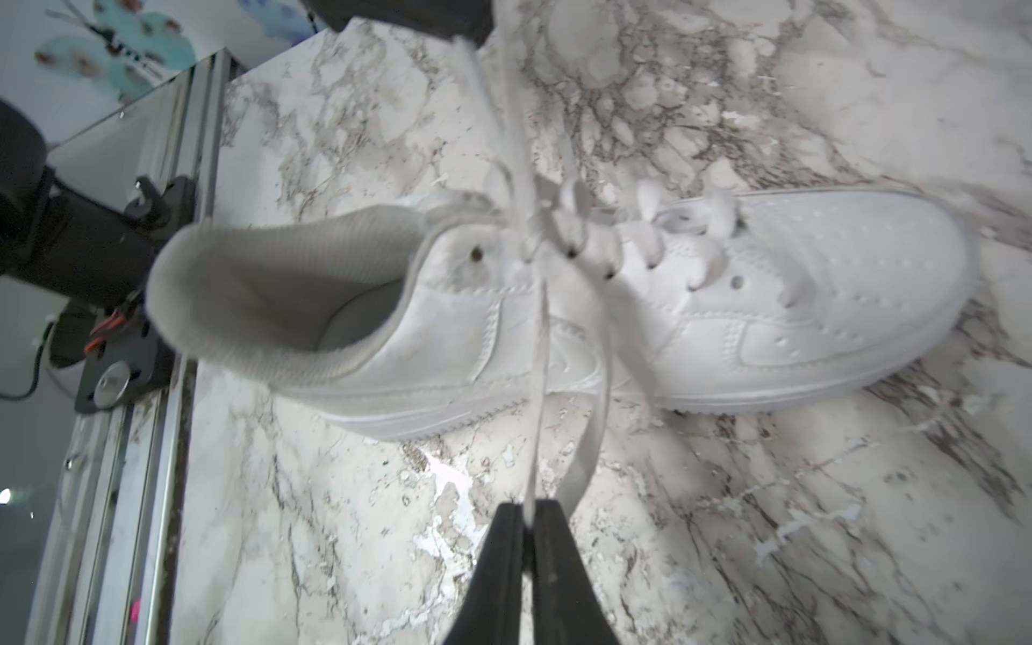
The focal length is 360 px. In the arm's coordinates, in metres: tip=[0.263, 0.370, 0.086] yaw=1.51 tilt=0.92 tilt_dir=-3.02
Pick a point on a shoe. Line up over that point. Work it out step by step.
Shoe: pixel (726, 312)
Spot straight below the gripper: (520, 526)
Gap right in the picture ≈ 0.064 m
Gap up in the picture ≈ 0.057 m
Picture right, in the arm's axes = (cos(yaw), sin(yaw)) = (cos(1.51), sin(1.51)) = (0.061, 0.998)
Picture up, in the arm's axes = (-sin(yaw), cos(yaw)) = (-0.998, 0.061)
Move = gap right * picture right + gap up * picture up = 0.064 * (0.061, 0.998) + 0.057 * (-0.998, 0.061) = (-0.053, 0.067) m
Target = tip + move = (0.263, 0.370) + (-0.053, 0.067) = (0.210, 0.437) m
Distance to move = sqrt((-0.053)^2 + 0.067^2) = 0.085 m
Already lined up (within 0.02 m)? 0.085 >= 0.02, so no
